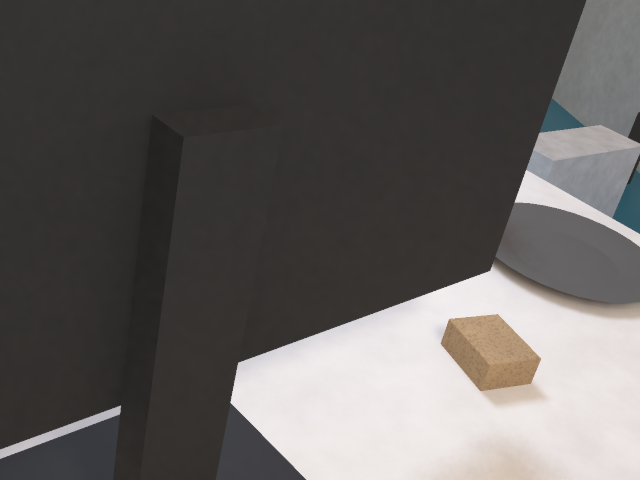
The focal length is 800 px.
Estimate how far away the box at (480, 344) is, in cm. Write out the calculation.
True span ≈ 8.2 cm
Opposite edges: (454, 318), (521, 384)
Span in pixels = √((521 − 454)² + (384 − 318)²) = 94 px
Depth = focal length × true span / span in pixels = 800 × 8.2 / 94 = 69.8 cm
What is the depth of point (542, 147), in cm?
258.1
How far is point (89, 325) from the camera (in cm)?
38.9
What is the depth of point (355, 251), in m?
0.510
